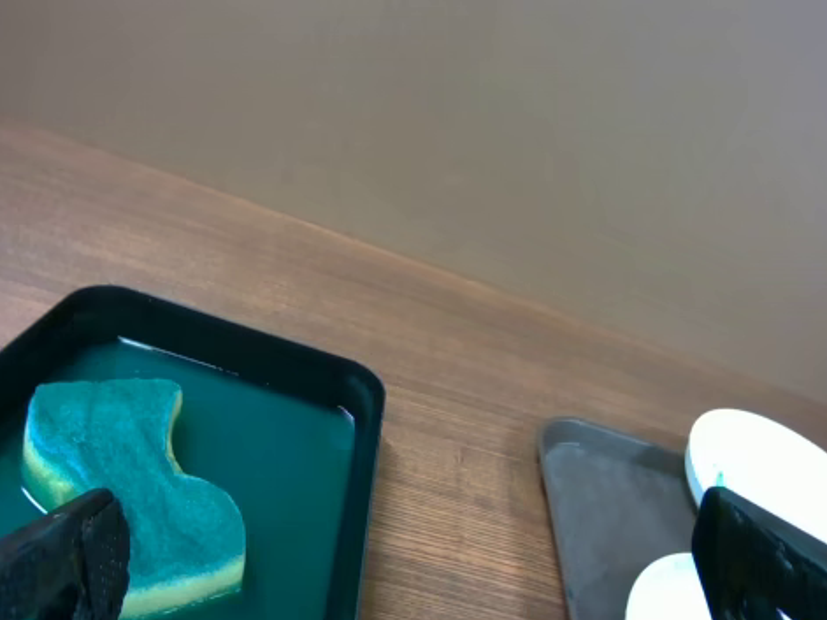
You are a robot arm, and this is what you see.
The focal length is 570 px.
Q1. What forward advance puts the fingertips level with the tray at (276, 431) (centimeters)?
A1. 19.8 cm

Q2. How far is the green sponge at (100, 422) from me, looking through this camera (centimeters)?
A2. 25.6 cm

Q3. For the green sponge at (100, 422), what's the left/right correction for the gripper (centimeters)?
A3. left 14.0 cm

